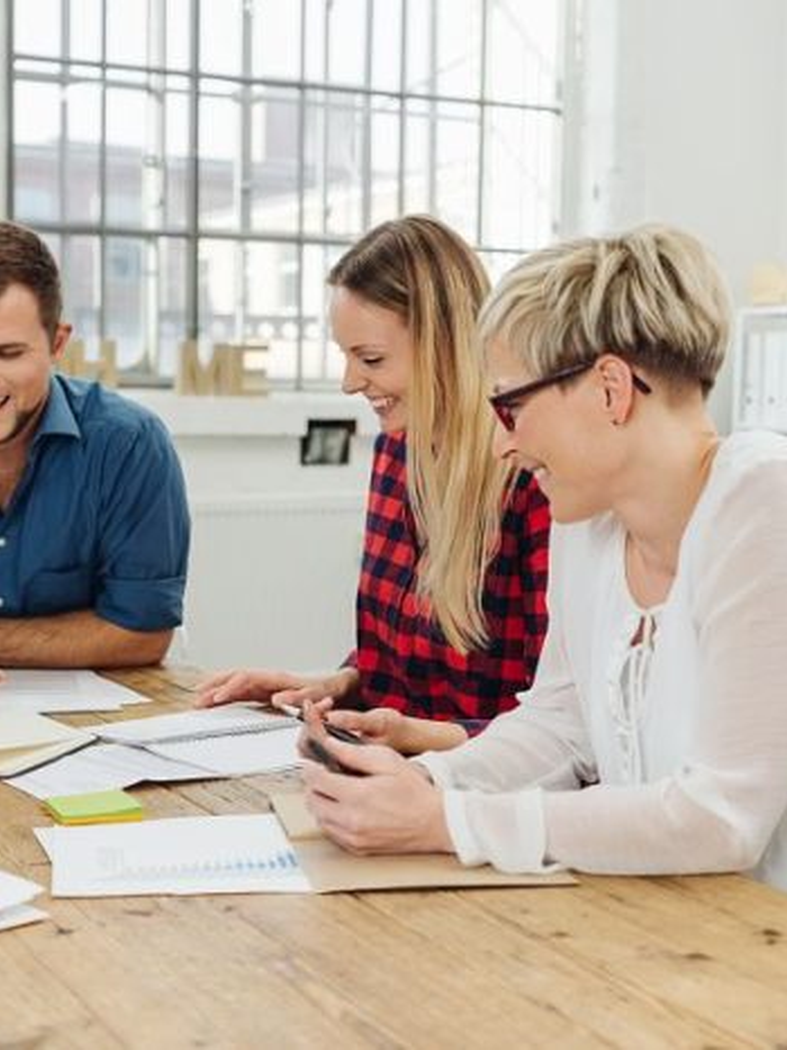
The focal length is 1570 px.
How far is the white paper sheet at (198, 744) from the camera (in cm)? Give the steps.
Edges: (100, 738), (300, 722)
True span ≈ 24.6 cm
Span in the image = √((300 - 100)² + (738 - 722)²) = 201 px
Distance from the camera = focal length × true span / span in the image = 1570 × 24.6 / 201 = 192.1 cm
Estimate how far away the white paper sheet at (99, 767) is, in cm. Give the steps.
Edges: (16, 788), (199, 767)
True span ≈ 20.4 cm
Span in the image = √((199 - 16)² + (788 - 767)²) = 184 px
Distance from the camera = focal length × true span / span in the image = 1570 × 20.4 / 184 = 174.1 cm
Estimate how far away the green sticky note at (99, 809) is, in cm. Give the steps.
Edges: (44, 810), (141, 804)
True span ≈ 9.8 cm
Span in the image = √((141 - 44)² + (810 - 804)²) = 97 px
Distance from the camera = focal length × true span / span in the image = 1570 × 9.8 / 97 = 158.6 cm
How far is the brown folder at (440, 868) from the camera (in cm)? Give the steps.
Edges: (271, 795), (573, 884)
True span ≈ 27.1 cm
Span in the image = √((573 - 271)² + (884 - 795)²) = 315 px
Distance from the camera = focal length × true span / span in the image = 1570 × 27.1 / 315 = 135.1 cm
